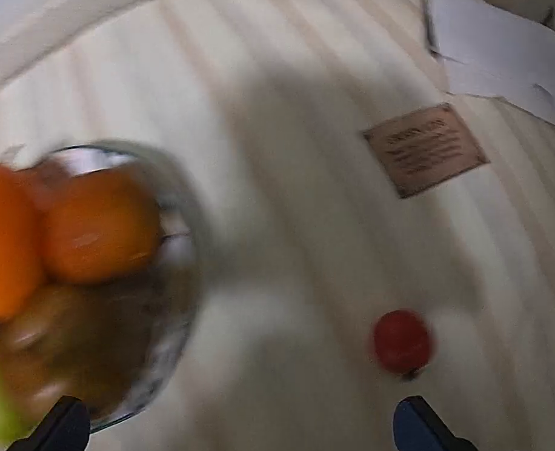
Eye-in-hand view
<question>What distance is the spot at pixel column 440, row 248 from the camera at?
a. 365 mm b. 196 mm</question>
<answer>b</answer>
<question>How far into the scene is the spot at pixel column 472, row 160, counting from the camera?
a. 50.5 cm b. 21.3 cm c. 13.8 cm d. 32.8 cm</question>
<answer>b</answer>
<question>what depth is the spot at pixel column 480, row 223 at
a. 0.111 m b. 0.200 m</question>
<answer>b</answer>
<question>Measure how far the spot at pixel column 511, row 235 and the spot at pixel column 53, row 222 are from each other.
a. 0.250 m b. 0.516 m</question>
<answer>a</answer>
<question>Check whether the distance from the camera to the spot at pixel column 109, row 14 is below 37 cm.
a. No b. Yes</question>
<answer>b</answer>
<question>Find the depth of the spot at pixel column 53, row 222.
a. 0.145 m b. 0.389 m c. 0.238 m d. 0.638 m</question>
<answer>a</answer>
